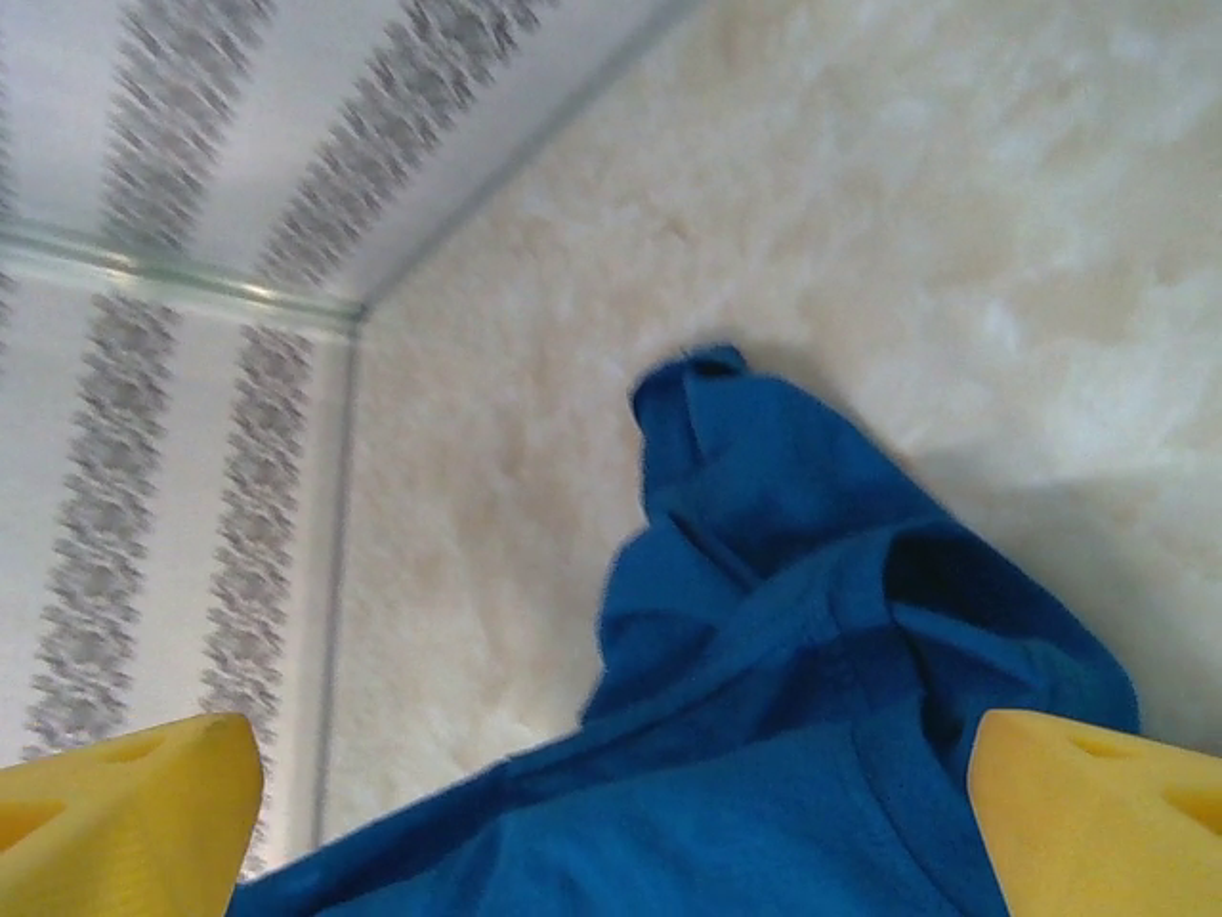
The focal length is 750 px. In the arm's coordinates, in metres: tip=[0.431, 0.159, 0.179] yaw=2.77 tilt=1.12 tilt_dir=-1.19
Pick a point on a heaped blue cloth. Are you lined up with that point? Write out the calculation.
Heaped blue cloth: pixel (812, 639)
Spot straight below the gripper: (1107, 710)
Offset right in the image: about -0.065 m
Offset up in the image: about 0.019 m
Image right, in the arm's axes = (cos(yaw), sin(yaw)) = (cos(2.77), sin(2.77)) = (-0.932, 0.363)
Image up, in the arm's axes = (-sin(yaw), cos(yaw)) = (-0.363, -0.932)
Move = offset right * image right + offset up * image up = -0.065 * (-0.932, 0.363) + 0.019 * (-0.363, -0.932) = (0.054, -0.041) m
New position = tip + move = (0.431, 0.159) + (0.054, -0.041) = (0.485, 0.118) m
Distance to move = sqrt(0.054^2 + (-0.041)^2) = 0.068 m
Lined up (within 0.02 m)? 0.068 >= 0.02, so no
